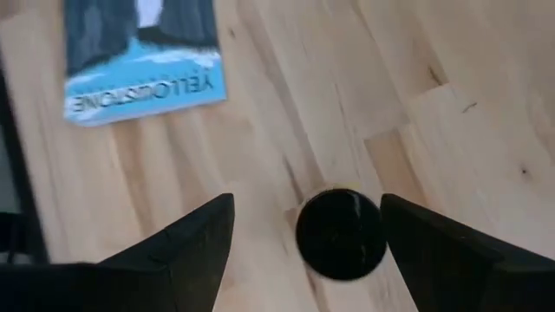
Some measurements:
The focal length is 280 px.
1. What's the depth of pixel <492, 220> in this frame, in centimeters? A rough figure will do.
Its depth is about 23 centimeters.
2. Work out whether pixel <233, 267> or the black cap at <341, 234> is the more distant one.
That's pixel <233, 267>.
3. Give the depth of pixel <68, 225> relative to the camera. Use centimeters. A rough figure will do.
Its depth is about 27 centimeters.
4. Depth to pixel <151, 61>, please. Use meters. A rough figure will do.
Estimated at 0.27 meters.
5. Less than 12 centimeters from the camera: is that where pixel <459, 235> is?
Yep
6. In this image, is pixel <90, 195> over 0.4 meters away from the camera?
Nope
